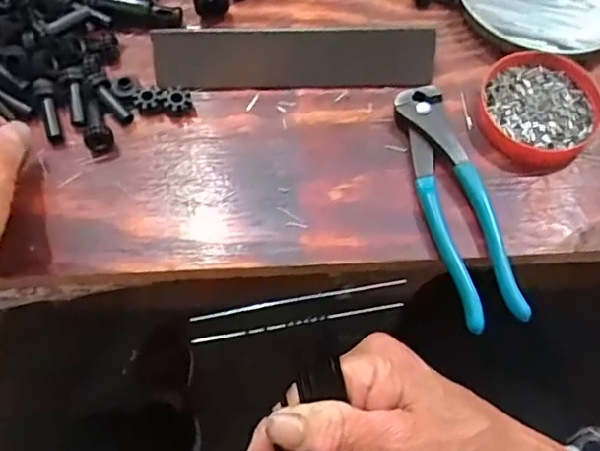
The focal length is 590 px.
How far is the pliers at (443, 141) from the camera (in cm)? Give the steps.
Edges: (398, 93), (484, 328)
True size parallel to the image plane: about 15.7 cm
Apparent size = sqrt((484 - 398)^2 + (328 - 93)^2) = 250 px
Depth = focal length * true size / apparent size = 590 * 15.7 / 250 = 37.1 cm
